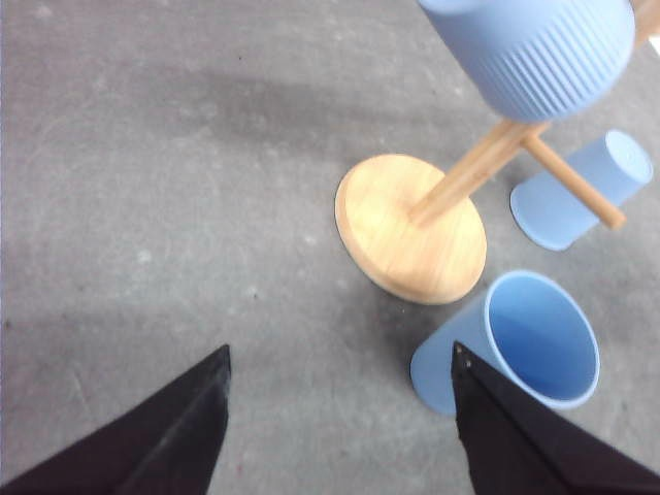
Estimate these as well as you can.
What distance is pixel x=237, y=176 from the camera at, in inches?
approximately 15.1 in
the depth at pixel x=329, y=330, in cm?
approximately 35.0 cm
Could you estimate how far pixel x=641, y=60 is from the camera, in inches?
approximately 33.8 in
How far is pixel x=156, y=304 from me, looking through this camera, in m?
approximately 0.309 m
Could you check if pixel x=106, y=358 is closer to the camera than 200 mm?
no
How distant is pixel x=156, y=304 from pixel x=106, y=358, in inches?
approximately 1.7 in
